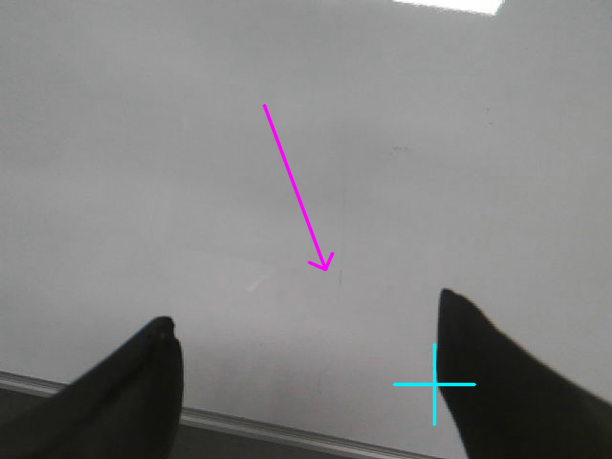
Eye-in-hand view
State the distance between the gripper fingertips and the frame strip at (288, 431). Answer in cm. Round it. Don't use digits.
Thirty centimetres.

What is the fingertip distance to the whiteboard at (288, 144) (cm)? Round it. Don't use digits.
Nineteen centimetres.

